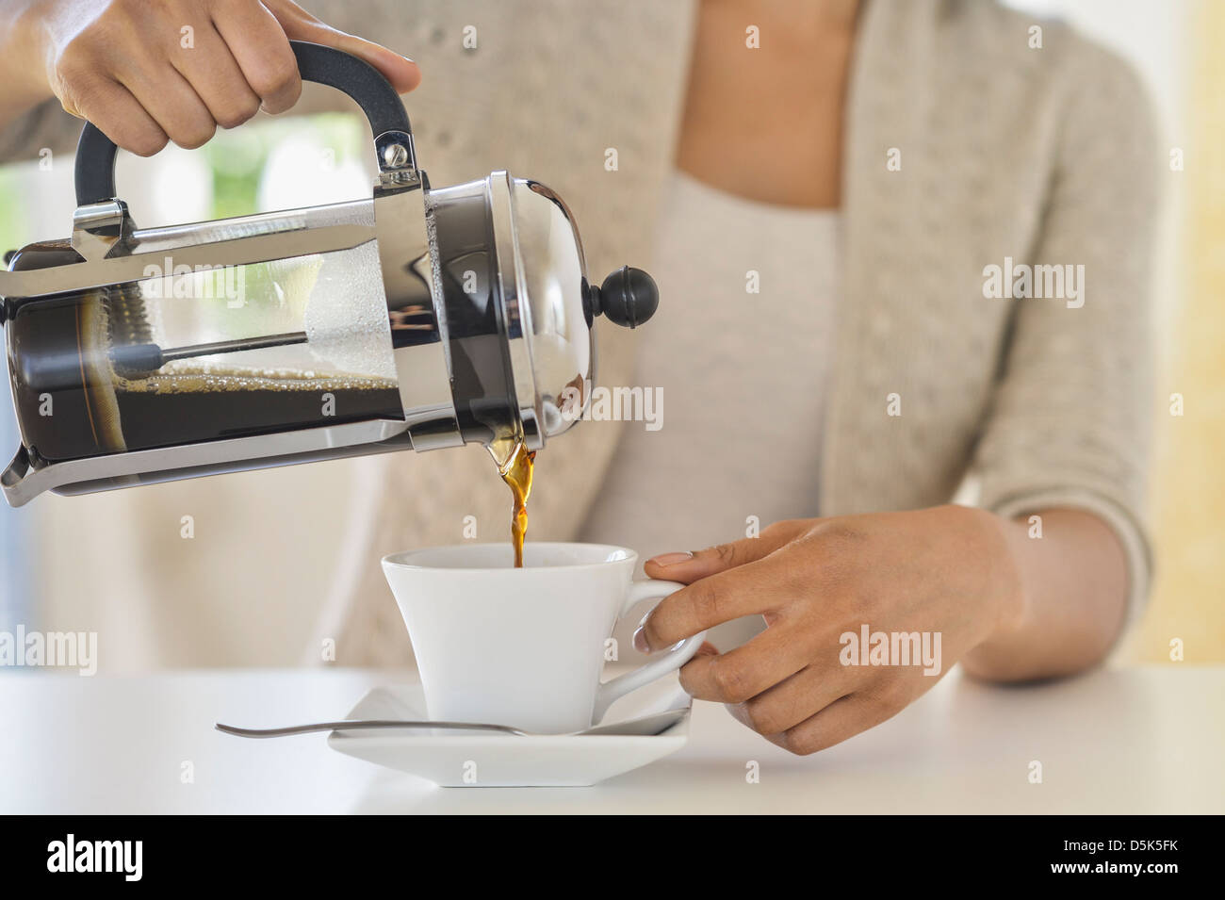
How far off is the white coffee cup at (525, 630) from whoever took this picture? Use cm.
around 60 cm

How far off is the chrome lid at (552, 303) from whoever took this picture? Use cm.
around 57 cm

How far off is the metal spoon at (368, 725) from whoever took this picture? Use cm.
around 60 cm

